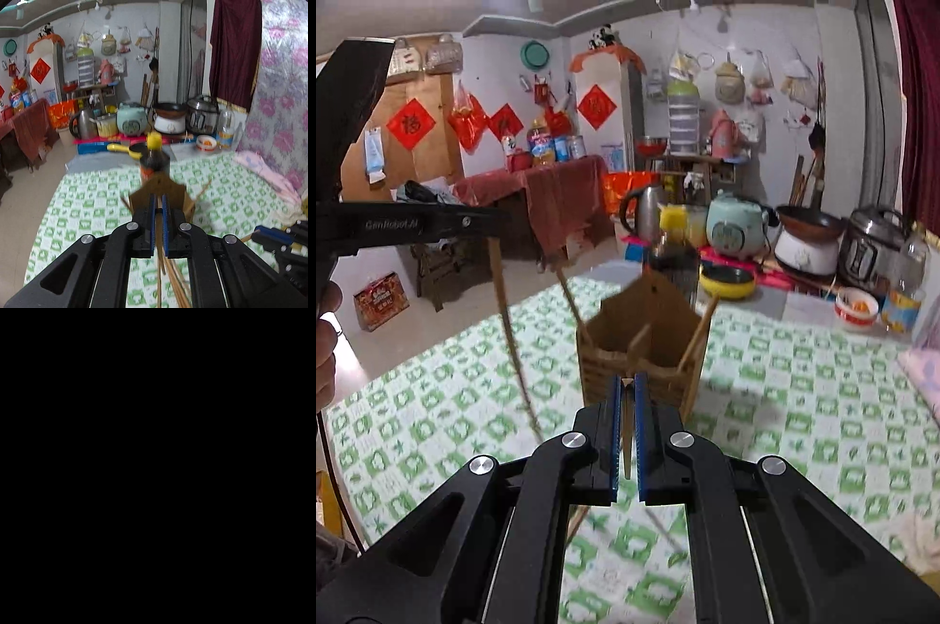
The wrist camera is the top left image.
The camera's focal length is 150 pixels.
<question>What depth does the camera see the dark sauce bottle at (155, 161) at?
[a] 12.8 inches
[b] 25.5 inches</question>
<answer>a</answer>
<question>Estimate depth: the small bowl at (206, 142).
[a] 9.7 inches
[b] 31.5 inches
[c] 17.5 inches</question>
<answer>b</answer>
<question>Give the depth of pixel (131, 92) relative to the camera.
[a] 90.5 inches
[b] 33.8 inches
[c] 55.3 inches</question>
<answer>a</answer>
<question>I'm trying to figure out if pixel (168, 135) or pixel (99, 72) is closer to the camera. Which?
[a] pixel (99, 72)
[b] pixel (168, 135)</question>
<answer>b</answer>
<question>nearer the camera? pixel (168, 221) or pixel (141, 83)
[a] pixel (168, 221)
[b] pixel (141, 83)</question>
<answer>a</answer>
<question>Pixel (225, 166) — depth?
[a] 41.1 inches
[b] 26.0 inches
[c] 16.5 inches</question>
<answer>b</answer>
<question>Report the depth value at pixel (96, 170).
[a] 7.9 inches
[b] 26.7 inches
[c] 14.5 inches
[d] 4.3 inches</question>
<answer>b</answer>
